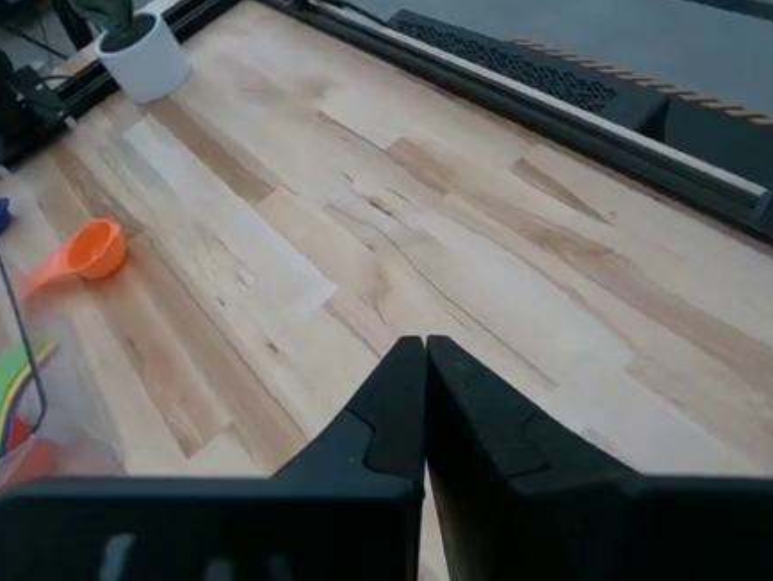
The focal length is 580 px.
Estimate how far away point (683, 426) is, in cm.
35.5
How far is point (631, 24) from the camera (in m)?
2.085
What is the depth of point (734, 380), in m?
0.361
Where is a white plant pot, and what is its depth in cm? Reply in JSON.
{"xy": [150, 66], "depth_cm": 74.0}
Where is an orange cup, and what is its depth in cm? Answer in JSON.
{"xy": [89, 257], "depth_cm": 59.4}
